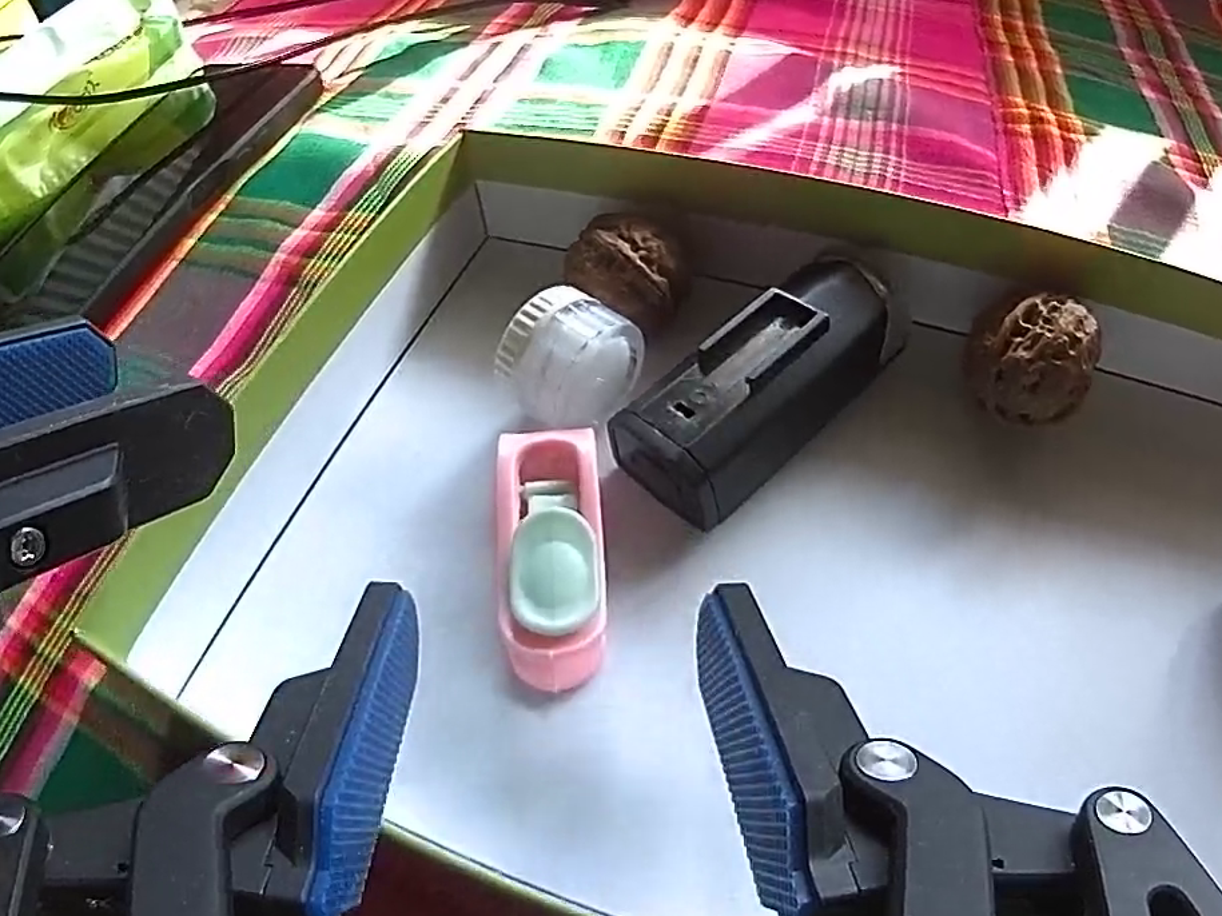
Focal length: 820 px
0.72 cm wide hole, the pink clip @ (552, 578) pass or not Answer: No.
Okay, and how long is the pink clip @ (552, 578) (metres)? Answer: About 0.046 m.
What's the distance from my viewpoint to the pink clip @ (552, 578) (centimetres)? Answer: About 12.9 cm.
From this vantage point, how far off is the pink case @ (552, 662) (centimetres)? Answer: About 13.2 cm.
